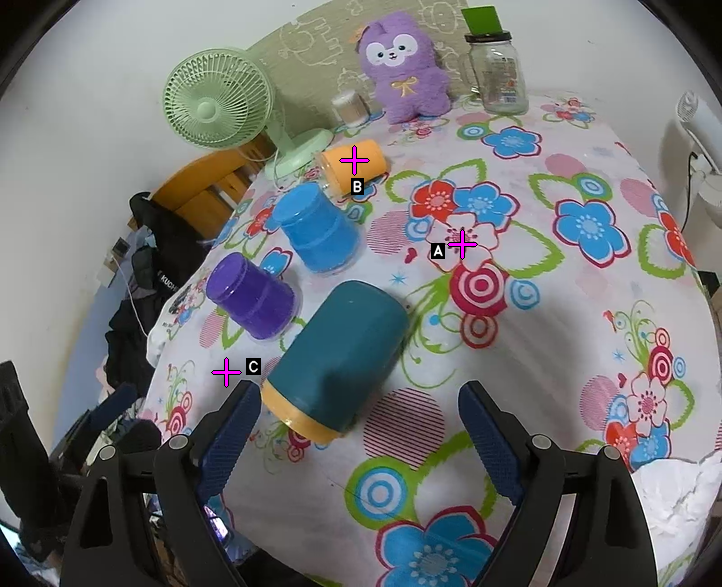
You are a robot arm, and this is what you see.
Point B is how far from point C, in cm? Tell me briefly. approx 29.4 cm
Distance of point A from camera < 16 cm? nope
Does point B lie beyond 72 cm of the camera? nope
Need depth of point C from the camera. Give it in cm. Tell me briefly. Looks like 29.0 cm.
